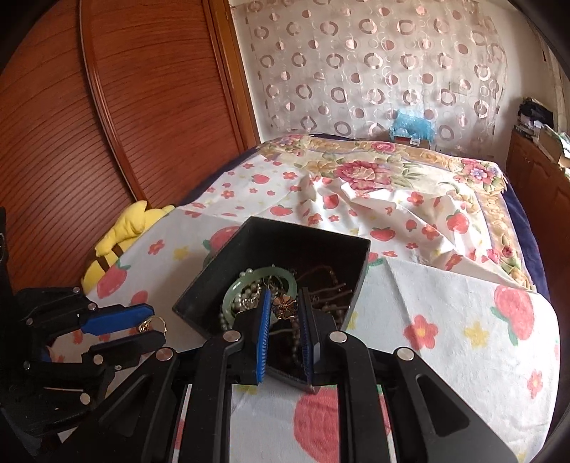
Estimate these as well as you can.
Q1. Say whether the spot at pixel (414, 325) sits closer to the lens than the spot at pixel (225, 284) does. Answer yes or no.
A1. Yes

Q2. For this image, determine the depth of the strawberry-print bed near (463, 321). (in centimeters)
A2. 15.0

Q3. What's the additional depth of the spot at pixel (142, 246) compared with the spot at pixel (244, 319) (centimeters)?
A3. 24.0

Q4. What's the camera's distance to the spot at pixel (113, 336) (centimeters)?
A4. 19.9

